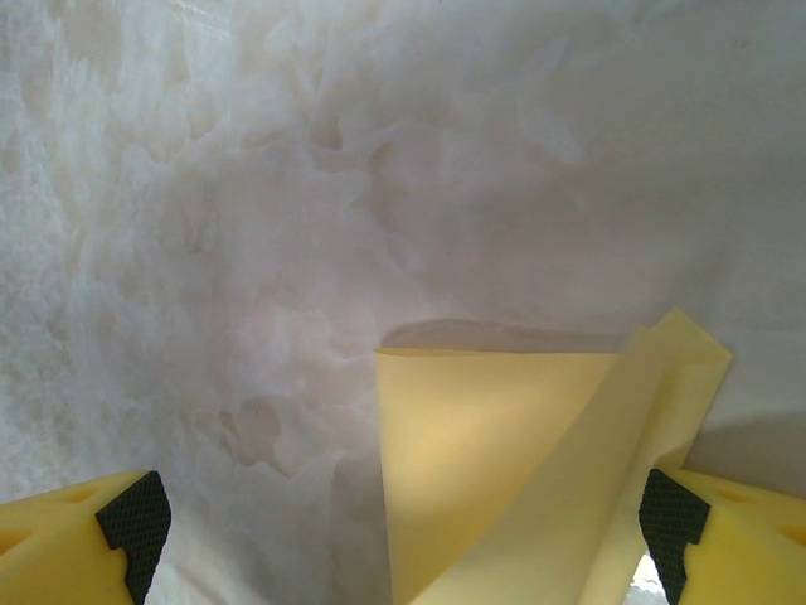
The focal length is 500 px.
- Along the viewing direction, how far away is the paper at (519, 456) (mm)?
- The paper at (519, 456) sits 109 mm from the camera.
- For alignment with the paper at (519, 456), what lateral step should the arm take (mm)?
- The off-center distance of the paper at (519, 456) from the gripper centerline is 25 mm right.
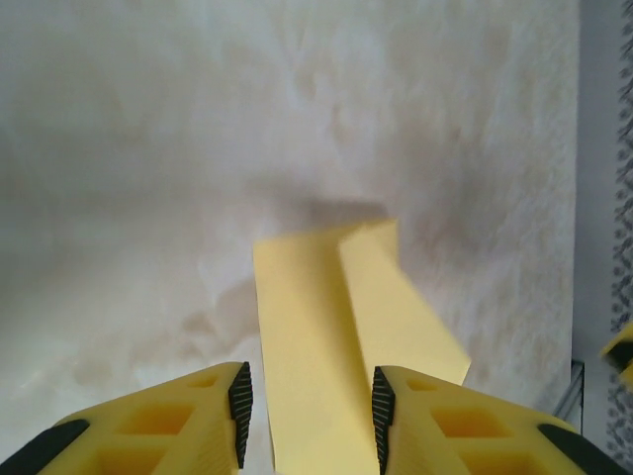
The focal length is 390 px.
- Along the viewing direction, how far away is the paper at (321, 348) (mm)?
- The paper at (321, 348) sits 193 mm from the camera.
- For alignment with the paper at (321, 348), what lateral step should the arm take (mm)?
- The off-center distance of the paper at (321, 348) from the gripper centerline is 5 mm right.
